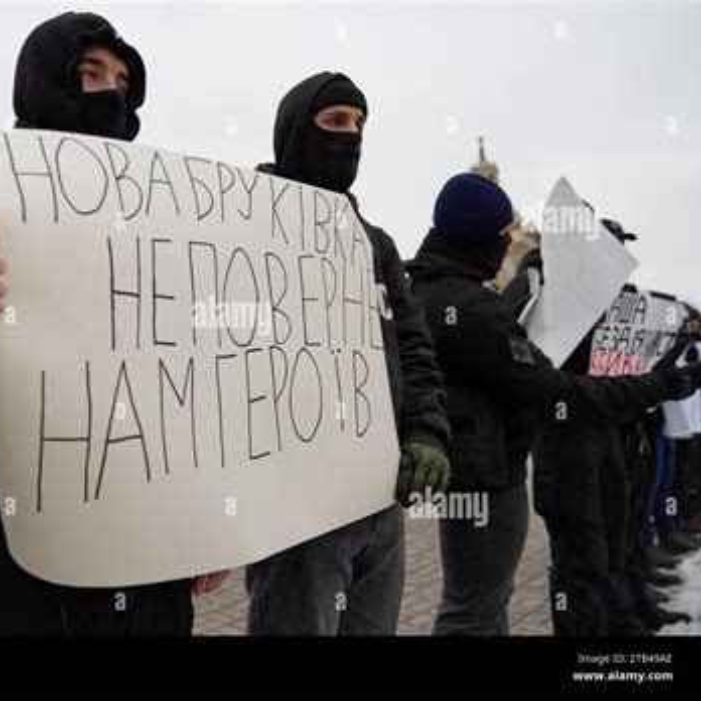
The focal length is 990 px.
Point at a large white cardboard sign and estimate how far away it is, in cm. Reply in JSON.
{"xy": [172, 361], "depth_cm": 150.9}
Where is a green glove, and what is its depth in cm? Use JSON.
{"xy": [422, 472], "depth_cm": 185.5}
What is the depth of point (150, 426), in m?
1.46
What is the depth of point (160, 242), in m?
1.52
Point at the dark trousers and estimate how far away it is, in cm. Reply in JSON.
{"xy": [57, 613], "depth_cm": 141.0}
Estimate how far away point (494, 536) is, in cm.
227.5
